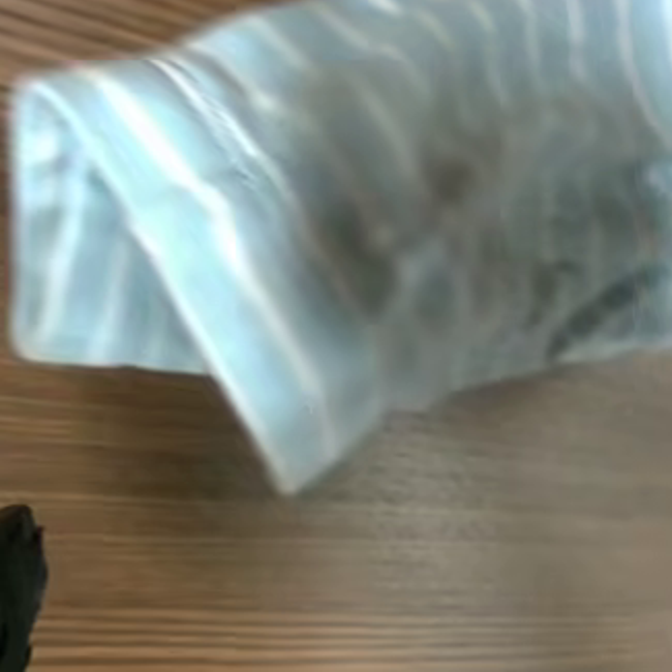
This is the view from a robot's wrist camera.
Relative to my fingers, the striped cloth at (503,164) is on my right.
In image space, the end effector points at the striped cloth after moving up.
The fingertips would draw level with the striped cloth after a forward move of seven centimetres.
